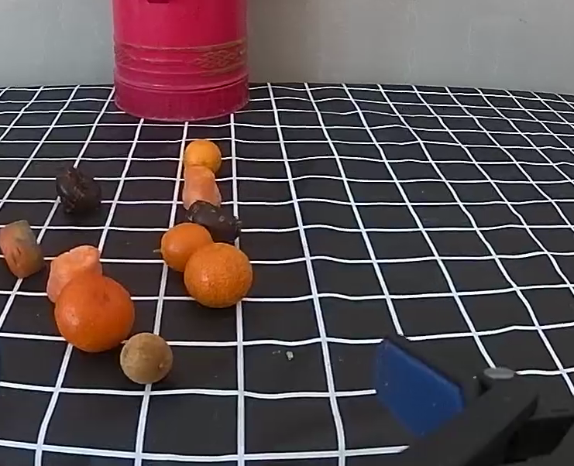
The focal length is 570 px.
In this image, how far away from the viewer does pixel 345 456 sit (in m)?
0.25

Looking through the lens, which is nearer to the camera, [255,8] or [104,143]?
[104,143]

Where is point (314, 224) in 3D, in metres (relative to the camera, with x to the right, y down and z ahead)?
(0.020, -0.006, 0.415)

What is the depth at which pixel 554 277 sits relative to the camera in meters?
0.38

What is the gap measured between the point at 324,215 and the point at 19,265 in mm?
219

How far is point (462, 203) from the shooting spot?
0.46m

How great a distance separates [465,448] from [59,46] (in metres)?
0.70

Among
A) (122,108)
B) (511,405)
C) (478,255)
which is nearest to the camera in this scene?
(511,405)

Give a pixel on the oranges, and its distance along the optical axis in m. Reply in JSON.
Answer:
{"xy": [94, 313], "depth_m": 0.276}

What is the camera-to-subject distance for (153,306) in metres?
0.33

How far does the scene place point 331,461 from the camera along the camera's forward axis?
9.59 inches

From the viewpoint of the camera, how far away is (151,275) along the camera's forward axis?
0.35 metres

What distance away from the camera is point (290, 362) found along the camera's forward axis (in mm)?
297

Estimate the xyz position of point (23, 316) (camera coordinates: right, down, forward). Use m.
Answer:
(-0.150, 0.050, 0.306)

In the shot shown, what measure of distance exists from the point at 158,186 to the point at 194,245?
125 mm

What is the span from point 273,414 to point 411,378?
0.17 m

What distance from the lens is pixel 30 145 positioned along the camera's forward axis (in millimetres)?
499

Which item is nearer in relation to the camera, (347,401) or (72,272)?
(347,401)
